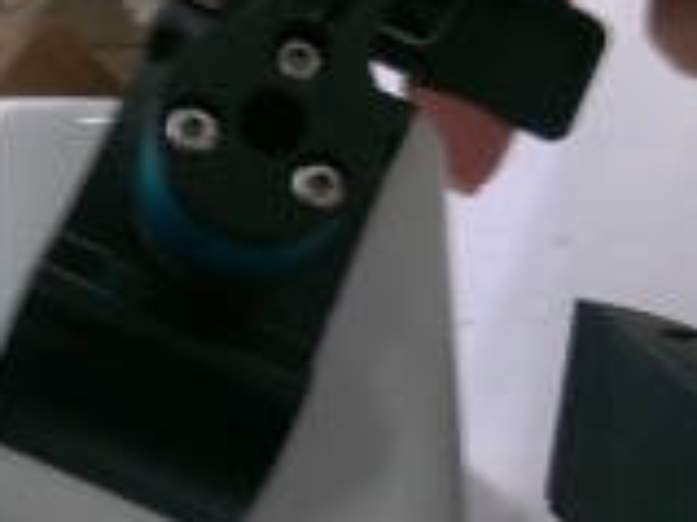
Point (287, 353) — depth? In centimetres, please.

7.6cm

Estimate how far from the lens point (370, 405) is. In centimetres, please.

8.6cm

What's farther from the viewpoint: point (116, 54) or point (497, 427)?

point (116, 54)

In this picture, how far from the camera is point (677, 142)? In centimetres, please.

26.6cm

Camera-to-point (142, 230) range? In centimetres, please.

7.3cm

